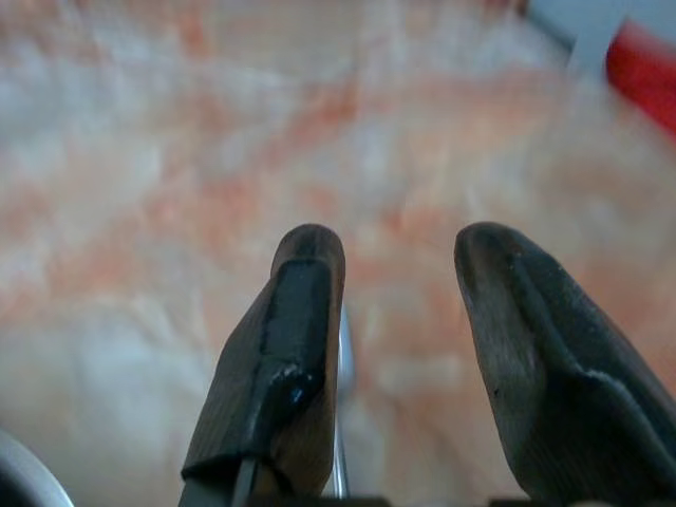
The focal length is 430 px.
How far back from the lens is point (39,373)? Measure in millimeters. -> Approximately 170 mm.
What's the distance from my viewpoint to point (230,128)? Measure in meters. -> Approximately 0.304 m.
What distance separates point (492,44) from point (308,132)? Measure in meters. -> Approximately 0.273 m.
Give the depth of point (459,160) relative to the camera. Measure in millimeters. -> Approximately 290 mm.
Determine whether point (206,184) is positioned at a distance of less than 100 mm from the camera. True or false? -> False.
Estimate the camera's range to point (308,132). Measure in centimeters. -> Approximately 30.6 cm.
